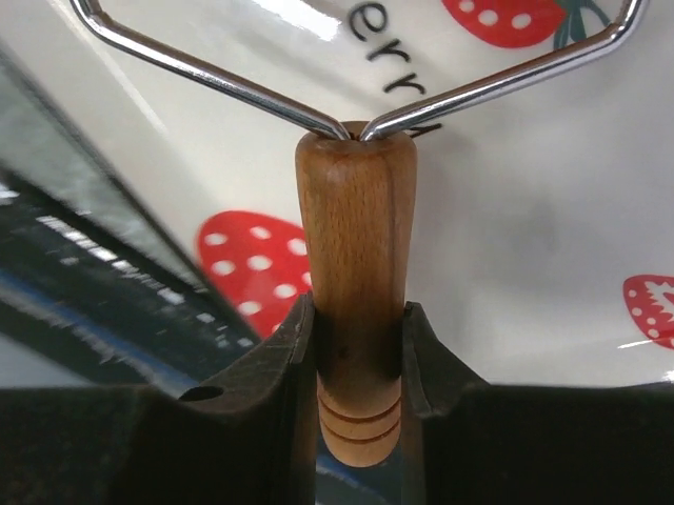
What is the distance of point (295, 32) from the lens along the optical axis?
0.422 ft

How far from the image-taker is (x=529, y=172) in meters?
0.134

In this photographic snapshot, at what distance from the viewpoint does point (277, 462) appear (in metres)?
0.074

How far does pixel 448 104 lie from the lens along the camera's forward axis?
95mm

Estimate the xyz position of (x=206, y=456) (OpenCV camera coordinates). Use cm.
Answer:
(-1.4, 2.3, 5.3)

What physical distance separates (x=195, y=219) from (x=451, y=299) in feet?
0.340

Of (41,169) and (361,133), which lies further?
(41,169)

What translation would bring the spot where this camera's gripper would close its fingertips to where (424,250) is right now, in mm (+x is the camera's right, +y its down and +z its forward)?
(22, -19, 13)

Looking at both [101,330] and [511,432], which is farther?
[101,330]

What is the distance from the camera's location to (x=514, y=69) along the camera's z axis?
9.3 cm

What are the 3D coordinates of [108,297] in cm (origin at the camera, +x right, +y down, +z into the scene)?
(-11.1, 2.2, 23.5)

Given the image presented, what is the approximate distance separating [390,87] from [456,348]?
11.1 cm

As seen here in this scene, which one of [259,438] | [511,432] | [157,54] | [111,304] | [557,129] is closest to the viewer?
[511,432]

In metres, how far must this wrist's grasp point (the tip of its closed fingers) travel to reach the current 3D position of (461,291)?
0.043

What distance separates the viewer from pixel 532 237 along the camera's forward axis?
0.481 ft

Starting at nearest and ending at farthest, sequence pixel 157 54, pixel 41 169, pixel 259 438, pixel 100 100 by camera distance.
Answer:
1. pixel 259 438
2. pixel 157 54
3. pixel 100 100
4. pixel 41 169

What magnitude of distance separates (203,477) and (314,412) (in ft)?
0.200

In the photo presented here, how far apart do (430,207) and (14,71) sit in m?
0.152

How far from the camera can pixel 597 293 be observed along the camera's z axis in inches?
6.01

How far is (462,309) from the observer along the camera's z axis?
0.573 ft

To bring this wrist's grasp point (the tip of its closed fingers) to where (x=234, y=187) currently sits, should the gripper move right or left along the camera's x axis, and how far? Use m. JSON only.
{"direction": "left", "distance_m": 0.046}

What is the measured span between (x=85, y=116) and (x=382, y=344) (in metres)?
0.130

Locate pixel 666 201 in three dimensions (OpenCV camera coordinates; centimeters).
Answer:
(9.9, -1.5, 12.7)

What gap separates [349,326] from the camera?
0.118 meters

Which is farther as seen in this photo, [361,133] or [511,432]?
[361,133]

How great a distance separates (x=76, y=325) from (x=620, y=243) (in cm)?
26.0

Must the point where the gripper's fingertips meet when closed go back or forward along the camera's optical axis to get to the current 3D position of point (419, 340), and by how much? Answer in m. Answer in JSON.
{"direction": "back", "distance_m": 0.047}
